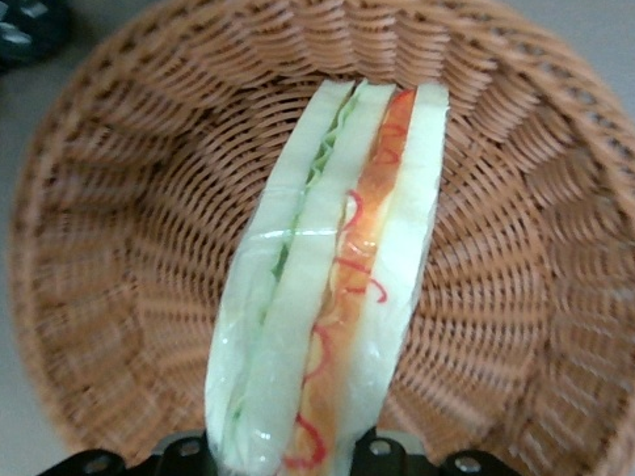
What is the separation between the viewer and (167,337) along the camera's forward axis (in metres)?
0.28

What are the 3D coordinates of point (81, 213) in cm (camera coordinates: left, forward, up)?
(11.2, 24.6, 1.2)

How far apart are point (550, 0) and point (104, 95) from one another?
0.645 ft

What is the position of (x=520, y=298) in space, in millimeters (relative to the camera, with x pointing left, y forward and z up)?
(-98, 241, -29)

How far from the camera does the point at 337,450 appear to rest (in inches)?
4.78

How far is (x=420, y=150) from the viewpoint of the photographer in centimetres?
15.6

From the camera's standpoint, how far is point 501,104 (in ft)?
0.66

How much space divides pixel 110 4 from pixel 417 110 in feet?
0.58

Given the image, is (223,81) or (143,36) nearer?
(143,36)

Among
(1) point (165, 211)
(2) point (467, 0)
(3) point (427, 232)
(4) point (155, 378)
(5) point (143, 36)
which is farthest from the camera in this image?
(4) point (155, 378)

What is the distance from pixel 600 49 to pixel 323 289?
0.18 meters

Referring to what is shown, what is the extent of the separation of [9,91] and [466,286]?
0.26m

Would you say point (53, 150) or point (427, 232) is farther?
point (53, 150)

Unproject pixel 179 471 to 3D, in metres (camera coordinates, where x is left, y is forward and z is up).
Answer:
(0.030, 0.109, -0.050)

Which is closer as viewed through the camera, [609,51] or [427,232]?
[427,232]

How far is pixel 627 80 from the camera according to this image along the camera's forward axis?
0.22 meters

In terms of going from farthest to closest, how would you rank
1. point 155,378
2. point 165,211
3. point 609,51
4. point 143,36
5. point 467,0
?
point 155,378
point 165,211
point 609,51
point 143,36
point 467,0

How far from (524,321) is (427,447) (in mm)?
87

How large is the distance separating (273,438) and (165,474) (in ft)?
0.08

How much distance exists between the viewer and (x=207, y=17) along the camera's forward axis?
0.636 feet

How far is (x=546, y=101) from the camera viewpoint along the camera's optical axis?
0.18 meters

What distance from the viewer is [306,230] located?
140 mm

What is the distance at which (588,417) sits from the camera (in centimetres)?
21.9
